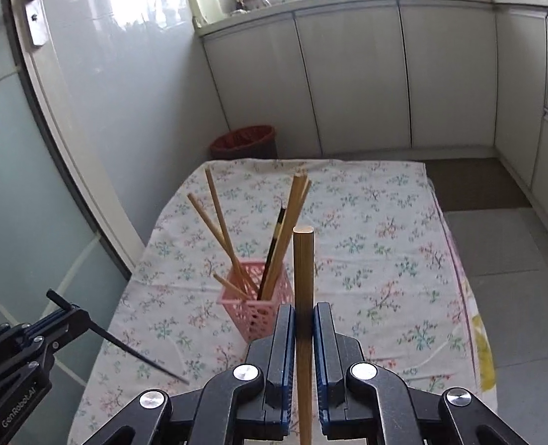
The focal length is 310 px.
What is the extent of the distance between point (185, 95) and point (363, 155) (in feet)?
2.565

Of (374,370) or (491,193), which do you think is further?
(491,193)

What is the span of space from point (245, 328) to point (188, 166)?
2.530 feet

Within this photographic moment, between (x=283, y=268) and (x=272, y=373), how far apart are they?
296 millimetres

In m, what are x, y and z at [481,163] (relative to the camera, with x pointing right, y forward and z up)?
(0.913, 1.119, 0.274)

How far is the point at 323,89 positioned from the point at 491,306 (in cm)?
97.8

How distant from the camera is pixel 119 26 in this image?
2.161 ft

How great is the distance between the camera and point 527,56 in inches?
24.46

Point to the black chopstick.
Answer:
(139, 355)

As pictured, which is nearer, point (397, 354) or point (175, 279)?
point (397, 354)

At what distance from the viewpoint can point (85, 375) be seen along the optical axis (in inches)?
16.52

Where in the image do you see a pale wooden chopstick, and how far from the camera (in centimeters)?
[303,332], 11.5 centimeters

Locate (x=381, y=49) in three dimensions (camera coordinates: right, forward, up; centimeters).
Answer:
(38.9, 97.5, 66.0)

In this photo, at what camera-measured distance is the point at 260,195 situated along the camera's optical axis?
0.718 meters

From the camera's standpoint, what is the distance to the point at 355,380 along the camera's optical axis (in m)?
0.072

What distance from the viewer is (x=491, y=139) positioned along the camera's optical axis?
1.065 metres

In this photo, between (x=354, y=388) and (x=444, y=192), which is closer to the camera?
(x=354, y=388)

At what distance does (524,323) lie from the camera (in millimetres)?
550

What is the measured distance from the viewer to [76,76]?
1.793 ft
